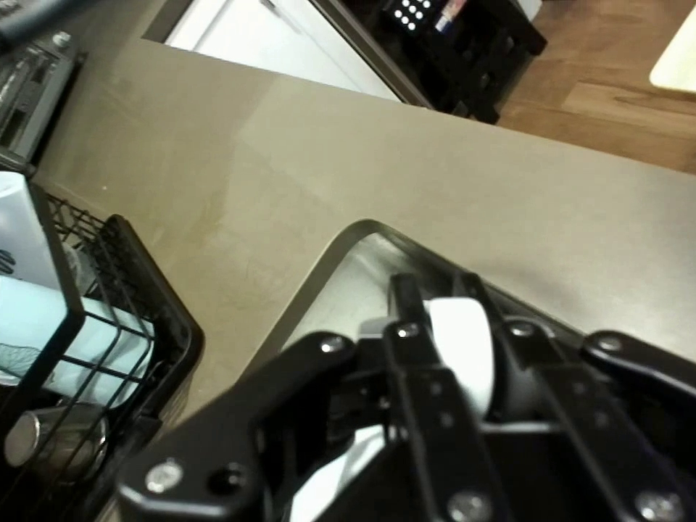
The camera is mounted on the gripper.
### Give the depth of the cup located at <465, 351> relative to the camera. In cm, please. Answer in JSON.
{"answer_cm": 13.0}

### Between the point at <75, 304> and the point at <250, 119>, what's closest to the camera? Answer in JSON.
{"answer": "point at <75, 304>"}

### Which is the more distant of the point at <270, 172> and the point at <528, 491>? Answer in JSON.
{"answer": "point at <270, 172>"}

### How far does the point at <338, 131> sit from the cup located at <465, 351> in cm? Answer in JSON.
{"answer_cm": 37.3}

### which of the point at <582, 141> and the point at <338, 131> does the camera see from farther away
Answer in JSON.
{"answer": "point at <582, 141>"}

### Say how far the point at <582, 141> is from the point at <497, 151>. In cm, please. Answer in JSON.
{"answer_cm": 122.1}

